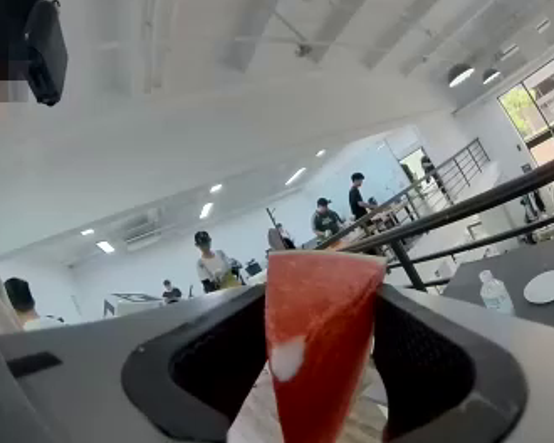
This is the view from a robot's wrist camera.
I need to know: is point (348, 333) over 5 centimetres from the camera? Yes
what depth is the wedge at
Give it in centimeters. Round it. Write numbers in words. Eight centimetres
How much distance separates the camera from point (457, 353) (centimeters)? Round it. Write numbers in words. Six centimetres
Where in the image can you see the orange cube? Orange cube not found
